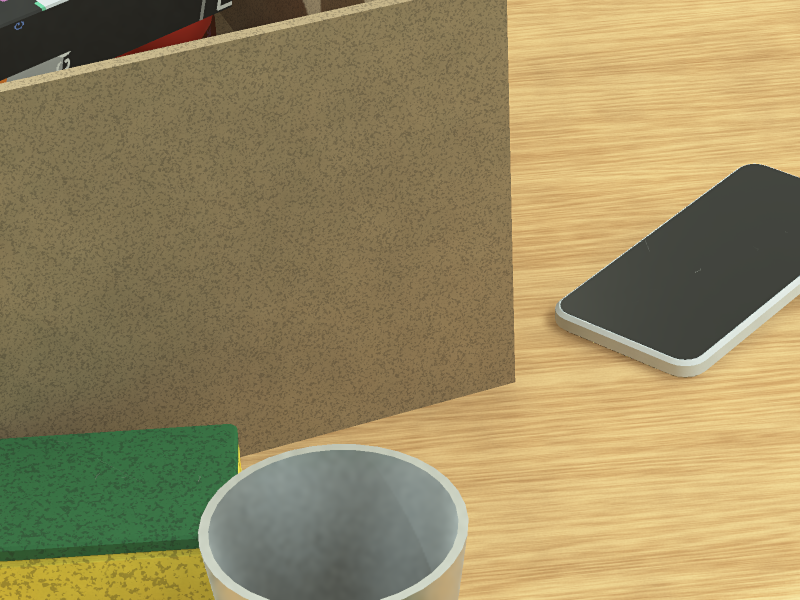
the phone at column 697, row 277 camera depth ... 99.8 centimetres.
pixel column 640, row 263 camera depth ... 100.8 centimetres.
pixel column 272, row 346 camera depth ... 90.6 centimetres.
pixel column 416, row 6 camera depth ... 85.6 centimetres.
pixel column 787, row 13 camera depth ... 119.9 centimetres.
pixel column 524, row 3 camera depth ... 121.9 centimetres.
range the phone at column 697, row 277 to pixel column 702, row 205 ... 5.4 centimetres.
